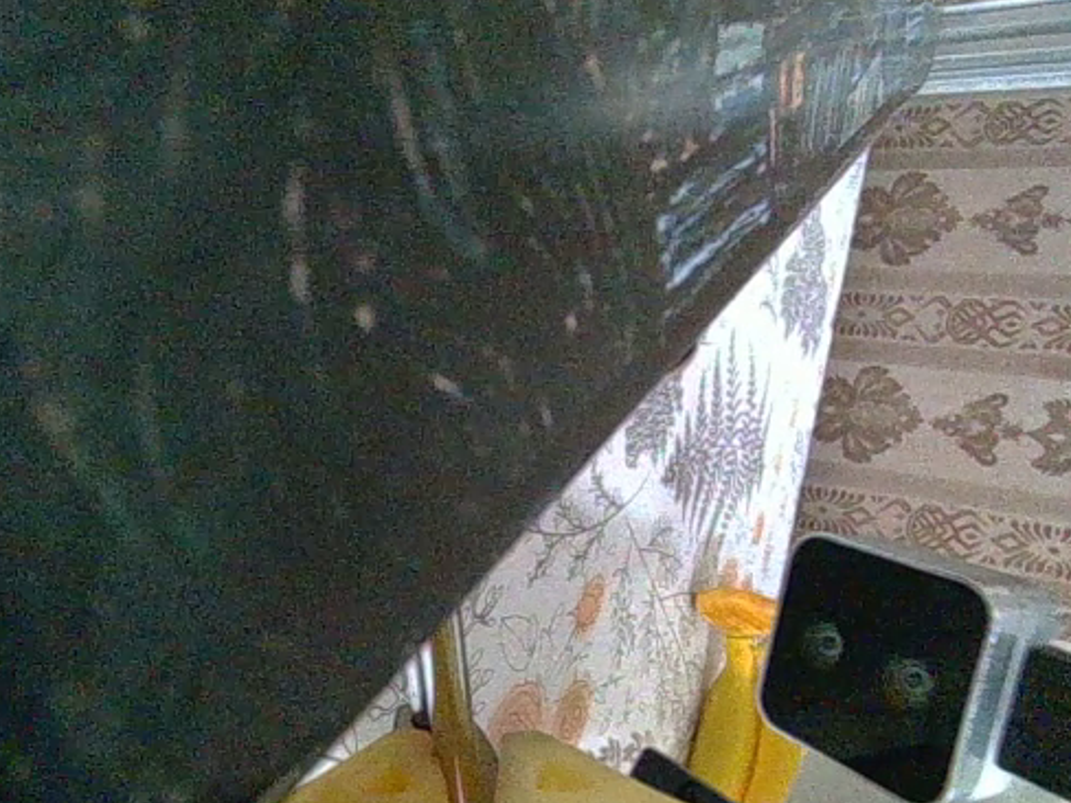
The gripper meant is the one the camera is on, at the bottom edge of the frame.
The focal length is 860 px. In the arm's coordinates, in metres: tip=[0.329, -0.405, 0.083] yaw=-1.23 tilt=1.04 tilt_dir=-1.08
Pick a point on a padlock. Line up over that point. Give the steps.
Padlock: pixel (466, 742)
Where the gripper would land: (106, 640)
Offset right in the picture ≈ -0.006 m (measured parallel to the ground, though from here the point appears right of the landing spot)
Offset up in the picture ≈ 0.010 m (measured parallel to the ground, though from here the point appears below the landing spot)
Picture right, in the arm's axes = (cos(yaw), sin(yaw)) = (cos(-1.23), sin(-1.23)) = (0.334, -0.942)
Picture up, in the arm's axes = (-sin(yaw), cos(yaw)) = (0.942, 0.334)
Move = offset right × picture right + offset up × picture up = -0.006 × (0.334, -0.942) + 0.010 × (0.942, 0.334) = (0.007, 0.009) m
Target = tip + move = (0.329, -0.405) + (0.007, 0.009) = (0.336, -0.396) m
Length of the move = √(0.007² + 0.009²) = 0.011 m
Lined up before moving (within 0.02 m)? 0.011 < 0.02, so yes
